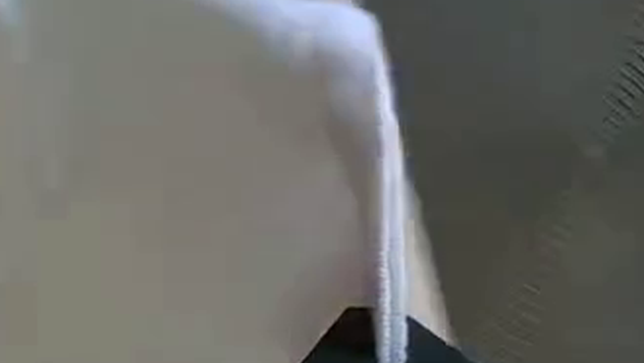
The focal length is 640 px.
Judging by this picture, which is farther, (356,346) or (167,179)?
(167,179)

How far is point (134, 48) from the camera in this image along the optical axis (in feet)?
0.68

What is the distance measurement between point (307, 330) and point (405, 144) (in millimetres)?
86

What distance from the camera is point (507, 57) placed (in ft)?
0.85

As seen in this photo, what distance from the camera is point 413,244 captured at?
24.9cm

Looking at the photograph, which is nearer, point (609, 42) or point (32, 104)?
point (32, 104)

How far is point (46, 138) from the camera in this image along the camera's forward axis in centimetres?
20.2

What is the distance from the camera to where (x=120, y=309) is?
203 mm

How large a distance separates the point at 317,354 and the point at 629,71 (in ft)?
0.80

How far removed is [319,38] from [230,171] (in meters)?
0.05

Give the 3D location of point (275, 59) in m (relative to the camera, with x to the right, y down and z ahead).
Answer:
(-0.015, -0.038, 0.208)

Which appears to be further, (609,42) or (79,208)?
(609,42)

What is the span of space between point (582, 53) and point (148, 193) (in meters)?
0.18

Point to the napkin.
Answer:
(377, 299)

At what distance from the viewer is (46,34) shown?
203mm

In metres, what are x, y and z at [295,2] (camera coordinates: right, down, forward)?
(-0.009, -0.061, 0.223)

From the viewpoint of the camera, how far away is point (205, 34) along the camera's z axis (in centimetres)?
20.9

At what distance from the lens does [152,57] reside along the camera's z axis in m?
0.21
